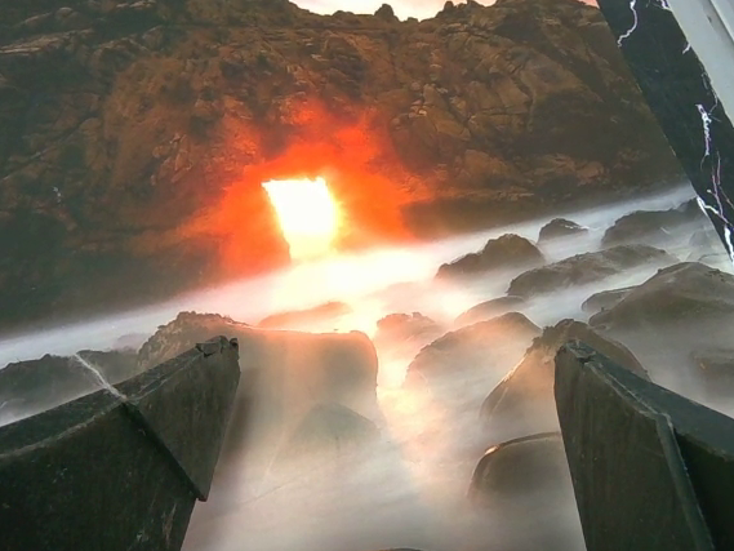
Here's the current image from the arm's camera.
Between the point at 697,550 and the point at 9,192, the nearer to the camera turns out to be the point at 697,550.
Between the point at 692,114 and the point at 457,435, the nearer to the camera turns out to be the point at 457,435.
Between the point at 127,8 and the point at 486,420, the nearer to the camera turns out to be the point at 486,420.
Along the camera's viewing axis, the point at 561,36 is 0.241 metres out.
The actual distance between the point at 692,114 and the point at 561,36 is close to 0.066 metres.
